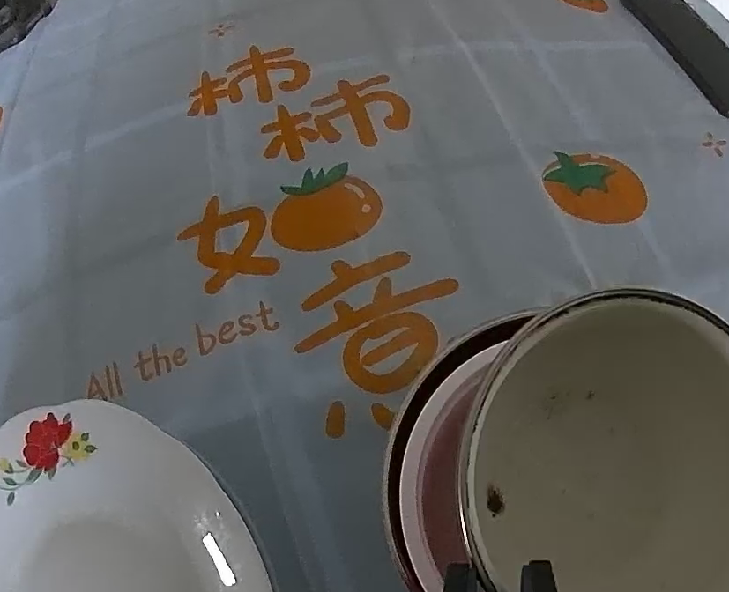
I'm checking: the cream enamel bowl at pixel 626,484 further than 8.1 cm from the camera?
yes

Work out how far point 489,103 is from the camera's viewpoint. Answer in cm.
Depth: 32.1 cm.

For this image, determine the depth of point 317,303. Answer in cm.
Somewhere near 25.7 cm.

Looking at this photo, what's the depth of point 399,85? Answer in cm.
The depth is 33.0 cm.

What's the depth to point 225,384? Answer in cm.
Its depth is about 24.0 cm.

How far is point 297,434 from me, looking through this camera? Answer in cm.
Estimated at 22.7 cm.

How far are point 225,384 and point 297,434 from each other? Answer in cm.
About 4.2 cm.

Out of point 470,349 and point 712,374, which is closer in?
Point 712,374, I think.

